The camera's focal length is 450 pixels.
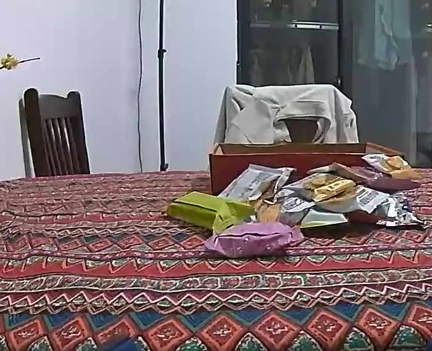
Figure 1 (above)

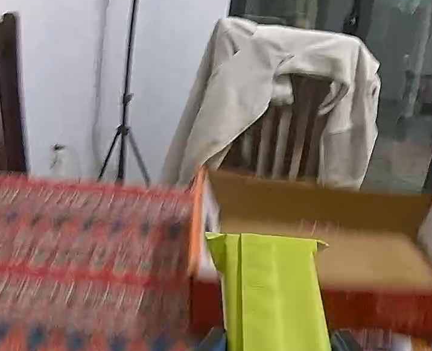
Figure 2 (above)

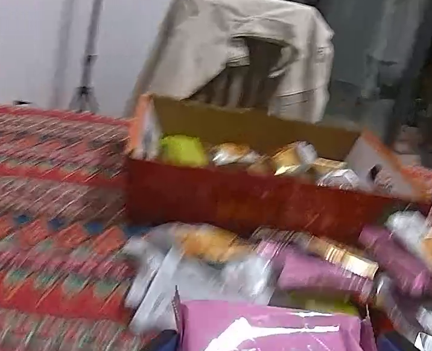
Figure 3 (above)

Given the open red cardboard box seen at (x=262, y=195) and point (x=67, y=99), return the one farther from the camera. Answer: point (x=67, y=99)
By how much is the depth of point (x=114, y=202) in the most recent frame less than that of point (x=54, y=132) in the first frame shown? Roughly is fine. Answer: 0.9 m
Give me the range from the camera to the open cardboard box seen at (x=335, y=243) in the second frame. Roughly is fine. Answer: ~0.6 m
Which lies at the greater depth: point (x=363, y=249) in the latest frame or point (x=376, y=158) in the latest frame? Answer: point (x=376, y=158) in the latest frame
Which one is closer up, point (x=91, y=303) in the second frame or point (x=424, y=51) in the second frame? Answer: point (x=91, y=303) in the second frame
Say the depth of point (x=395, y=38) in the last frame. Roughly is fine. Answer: ~2.2 m
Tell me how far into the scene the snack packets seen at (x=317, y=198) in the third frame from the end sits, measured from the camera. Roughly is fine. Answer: ~0.6 m
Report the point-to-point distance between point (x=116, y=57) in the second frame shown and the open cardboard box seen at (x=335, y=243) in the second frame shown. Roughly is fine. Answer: ~1.4 m
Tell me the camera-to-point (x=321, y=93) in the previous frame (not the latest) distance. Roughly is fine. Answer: ~1.3 m
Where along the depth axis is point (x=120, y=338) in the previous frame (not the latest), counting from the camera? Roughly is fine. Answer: ~0.4 m
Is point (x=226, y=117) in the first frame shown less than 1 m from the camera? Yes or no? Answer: no
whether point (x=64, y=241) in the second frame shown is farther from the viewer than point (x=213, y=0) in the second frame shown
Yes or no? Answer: no
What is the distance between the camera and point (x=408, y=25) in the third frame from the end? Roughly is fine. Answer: ~2.4 m
